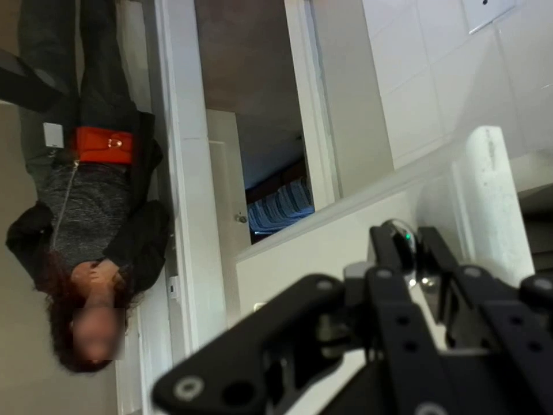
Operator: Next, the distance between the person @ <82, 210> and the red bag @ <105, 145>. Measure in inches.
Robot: 9.6
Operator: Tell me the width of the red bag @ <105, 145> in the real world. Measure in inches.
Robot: 4.8
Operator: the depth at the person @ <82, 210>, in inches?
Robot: 58.7
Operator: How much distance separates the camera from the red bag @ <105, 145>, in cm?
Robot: 152.7
